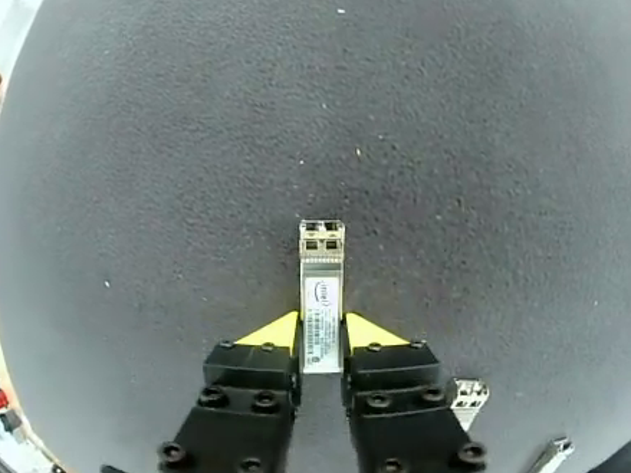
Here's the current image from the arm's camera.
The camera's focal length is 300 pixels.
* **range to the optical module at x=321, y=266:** 10.2 cm.
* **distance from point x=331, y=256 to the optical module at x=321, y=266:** 0.5 cm.
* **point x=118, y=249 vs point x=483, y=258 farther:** Point x=118, y=249.
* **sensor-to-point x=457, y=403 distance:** 10.0 cm.
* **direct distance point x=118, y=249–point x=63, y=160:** 6.7 cm.
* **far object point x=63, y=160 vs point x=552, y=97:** Point x=63, y=160.
